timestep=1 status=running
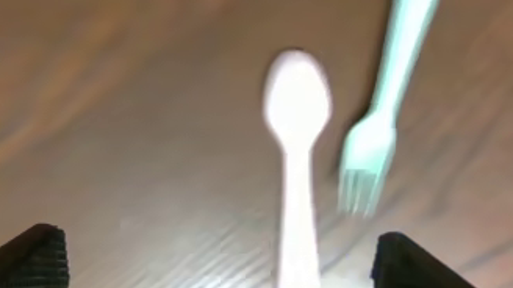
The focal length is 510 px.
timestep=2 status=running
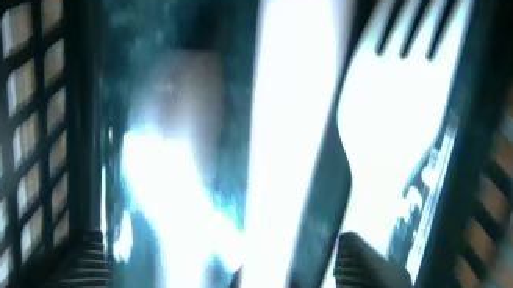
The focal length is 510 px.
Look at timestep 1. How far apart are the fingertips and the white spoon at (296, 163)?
around 20.7cm
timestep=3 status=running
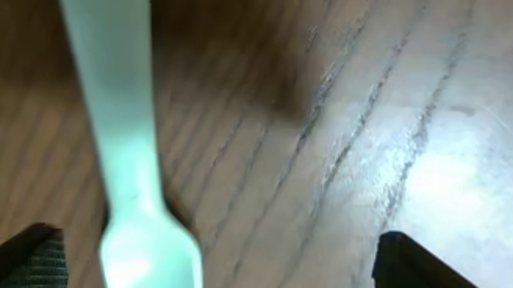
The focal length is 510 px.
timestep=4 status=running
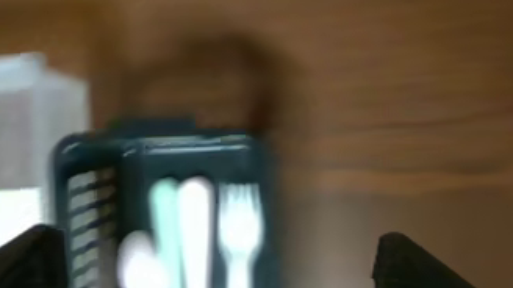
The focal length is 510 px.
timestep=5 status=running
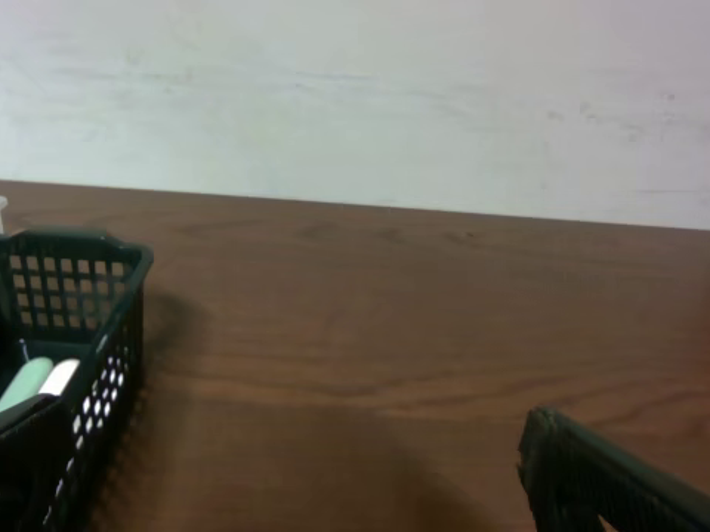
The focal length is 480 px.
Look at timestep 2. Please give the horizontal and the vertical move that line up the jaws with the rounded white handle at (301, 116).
right 2.2cm / up 0.7cm
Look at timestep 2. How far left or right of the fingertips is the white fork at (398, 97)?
right 4.8cm
